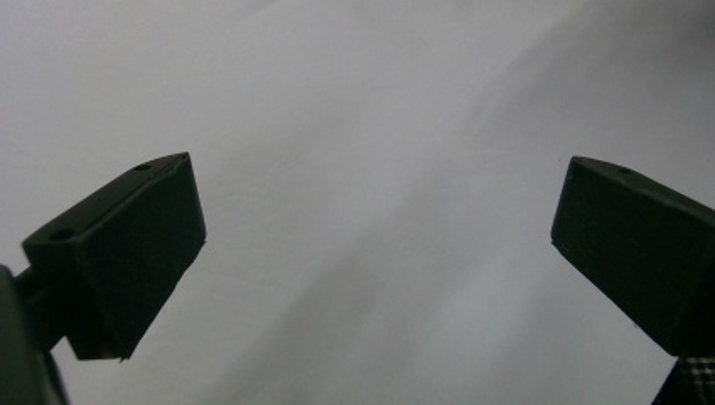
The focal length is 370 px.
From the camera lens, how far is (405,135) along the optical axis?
188mm

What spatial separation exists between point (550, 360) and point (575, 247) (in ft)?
0.305

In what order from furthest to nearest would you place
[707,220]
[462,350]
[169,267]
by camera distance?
1. [462,350]
2. [169,267]
3. [707,220]

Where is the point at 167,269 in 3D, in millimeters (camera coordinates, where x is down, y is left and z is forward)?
(14, 40, 77)

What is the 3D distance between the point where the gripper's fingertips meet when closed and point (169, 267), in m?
0.057

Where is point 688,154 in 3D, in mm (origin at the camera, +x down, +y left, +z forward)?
(-24, -167, 184)

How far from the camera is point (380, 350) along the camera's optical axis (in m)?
0.144

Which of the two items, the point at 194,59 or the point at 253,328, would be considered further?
the point at 194,59

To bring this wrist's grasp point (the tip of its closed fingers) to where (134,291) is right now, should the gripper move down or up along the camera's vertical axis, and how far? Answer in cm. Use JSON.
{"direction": "down", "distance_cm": 2.1}

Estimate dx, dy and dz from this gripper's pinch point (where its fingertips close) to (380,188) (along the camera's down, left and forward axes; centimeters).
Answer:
(-0.2, -0.6, 6.7)

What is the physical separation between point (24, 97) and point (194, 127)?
100 mm

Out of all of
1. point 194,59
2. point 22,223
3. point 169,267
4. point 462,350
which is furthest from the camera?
point 194,59

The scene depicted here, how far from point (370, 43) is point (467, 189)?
0.108 meters

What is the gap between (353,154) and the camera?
18.3 cm

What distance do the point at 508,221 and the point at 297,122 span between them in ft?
0.378

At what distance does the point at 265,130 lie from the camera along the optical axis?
19.0 cm

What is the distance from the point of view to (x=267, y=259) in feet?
0.525

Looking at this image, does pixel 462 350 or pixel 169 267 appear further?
pixel 462 350

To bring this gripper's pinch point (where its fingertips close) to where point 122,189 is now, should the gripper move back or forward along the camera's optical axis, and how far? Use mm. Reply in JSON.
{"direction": "back", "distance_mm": 37}

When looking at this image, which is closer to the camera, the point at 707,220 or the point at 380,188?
the point at 707,220

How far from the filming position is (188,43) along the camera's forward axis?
0.217m

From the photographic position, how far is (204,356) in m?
0.143

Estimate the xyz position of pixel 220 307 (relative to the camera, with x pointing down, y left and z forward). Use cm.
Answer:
(4.3, 5.7, 15.1)

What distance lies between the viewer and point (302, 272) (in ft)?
0.516

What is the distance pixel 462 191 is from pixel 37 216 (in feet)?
0.652

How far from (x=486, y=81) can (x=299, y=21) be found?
0.119 meters

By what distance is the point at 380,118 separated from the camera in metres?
0.193
